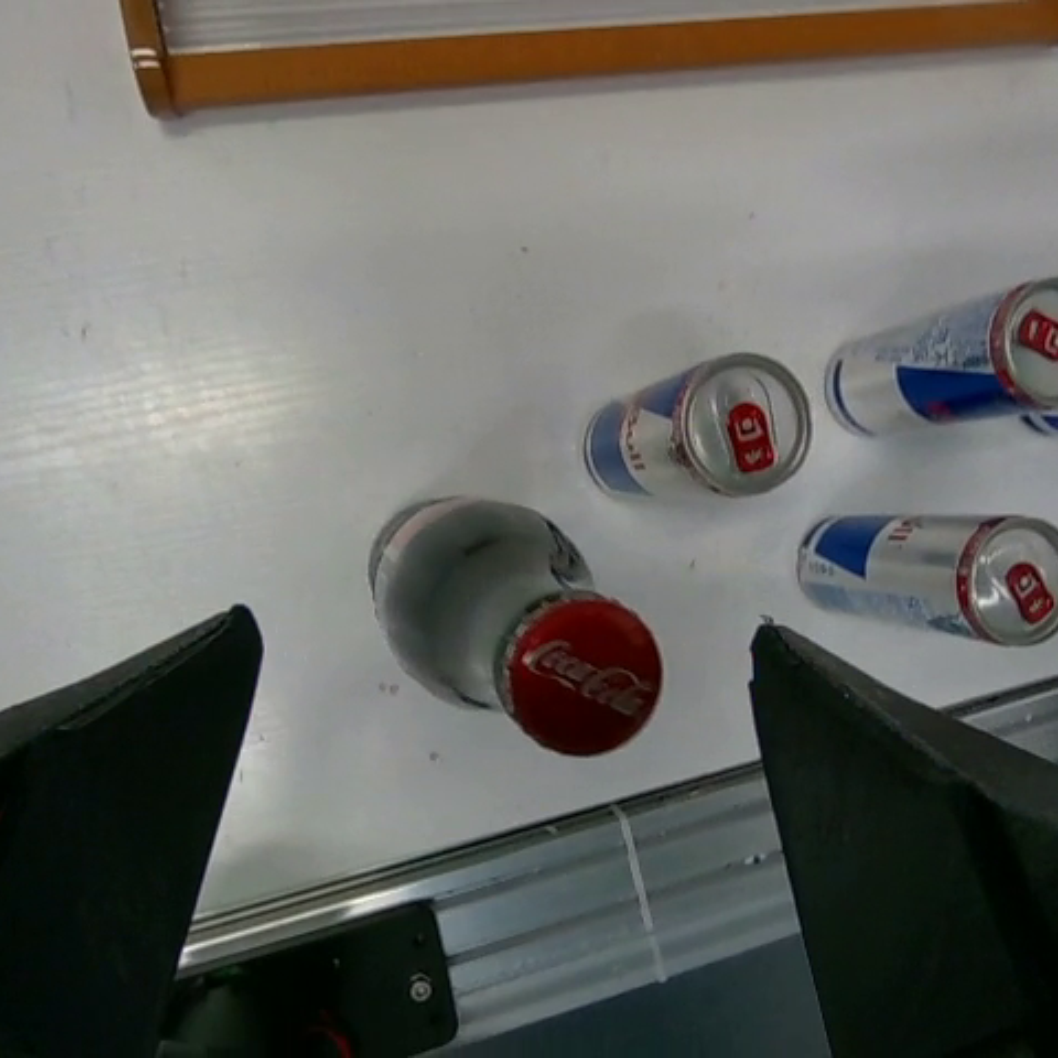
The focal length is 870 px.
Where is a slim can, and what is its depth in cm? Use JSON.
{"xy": [719, 428], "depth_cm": 30.7}
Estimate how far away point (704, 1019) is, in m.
0.455
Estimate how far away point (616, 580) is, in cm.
43.9
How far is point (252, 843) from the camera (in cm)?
40.5
